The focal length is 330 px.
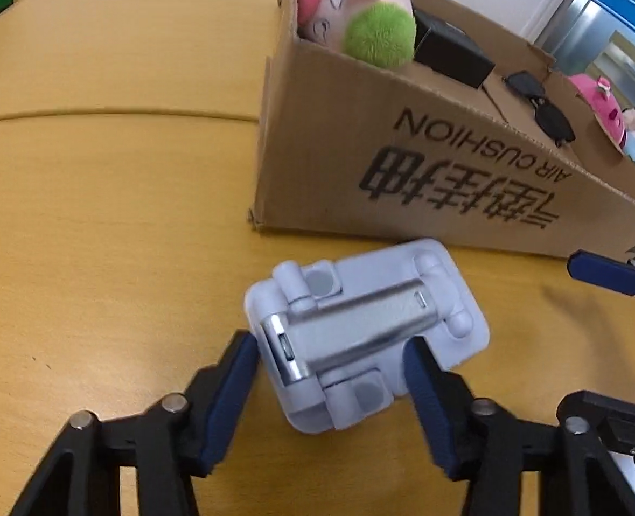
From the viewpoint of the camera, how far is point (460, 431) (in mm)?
69

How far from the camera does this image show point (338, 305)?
12.4 cm

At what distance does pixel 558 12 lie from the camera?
64.6 centimetres

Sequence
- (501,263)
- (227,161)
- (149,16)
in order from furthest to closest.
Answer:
(149,16)
(501,263)
(227,161)

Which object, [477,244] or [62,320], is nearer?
[62,320]

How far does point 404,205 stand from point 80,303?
0.15 meters

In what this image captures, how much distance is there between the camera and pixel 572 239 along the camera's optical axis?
0.601 ft

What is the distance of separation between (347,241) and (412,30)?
182 mm

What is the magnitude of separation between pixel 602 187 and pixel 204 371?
0.20 meters

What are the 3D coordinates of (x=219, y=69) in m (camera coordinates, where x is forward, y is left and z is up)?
(0.211, 0.074, 0.139)

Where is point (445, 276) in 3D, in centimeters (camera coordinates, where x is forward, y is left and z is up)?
(14.3, -5.8, -0.8)

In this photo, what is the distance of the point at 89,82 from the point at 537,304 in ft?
1.16

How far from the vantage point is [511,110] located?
33.5cm

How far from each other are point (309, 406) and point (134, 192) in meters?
0.13

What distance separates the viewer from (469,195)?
13.4 cm

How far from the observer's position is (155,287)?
0.13 meters

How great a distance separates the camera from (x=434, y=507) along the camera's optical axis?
4.28 inches

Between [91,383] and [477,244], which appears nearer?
[91,383]

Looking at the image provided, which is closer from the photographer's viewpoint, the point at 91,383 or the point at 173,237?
the point at 91,383

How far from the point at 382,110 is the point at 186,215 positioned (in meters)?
0.10

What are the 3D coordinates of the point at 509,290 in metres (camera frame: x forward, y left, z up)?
(0.184, -0.121, -0.021)

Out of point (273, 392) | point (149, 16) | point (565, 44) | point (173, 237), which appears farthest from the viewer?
point (565, 44)

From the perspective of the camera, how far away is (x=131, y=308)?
0.12m
